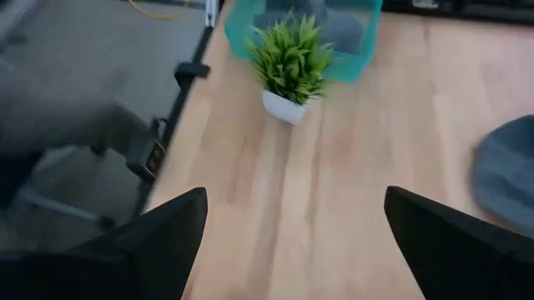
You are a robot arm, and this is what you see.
1. gripper axis vs the white pot at pixel (285, 108): inside 1 centimeter? Yes or no?
No.
2. What's the along-axis gap between the gripper tips and the white pot at pixel (285, 108), in centimetres?
30.4
